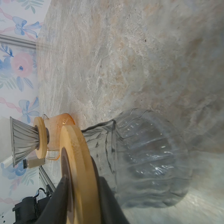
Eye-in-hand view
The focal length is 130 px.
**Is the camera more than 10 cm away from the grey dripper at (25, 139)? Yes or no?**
yes

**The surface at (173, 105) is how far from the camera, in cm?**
The camera is 16.2 cm from the surface at (173, 105).

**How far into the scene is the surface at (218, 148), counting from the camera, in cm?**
It's roughly 13.9 cm from the lens.

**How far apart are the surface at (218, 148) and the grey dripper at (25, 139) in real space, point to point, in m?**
Estimated: 0.297 m.

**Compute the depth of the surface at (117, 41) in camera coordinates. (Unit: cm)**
Roughly 21.5 cm.

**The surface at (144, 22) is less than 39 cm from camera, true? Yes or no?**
yes

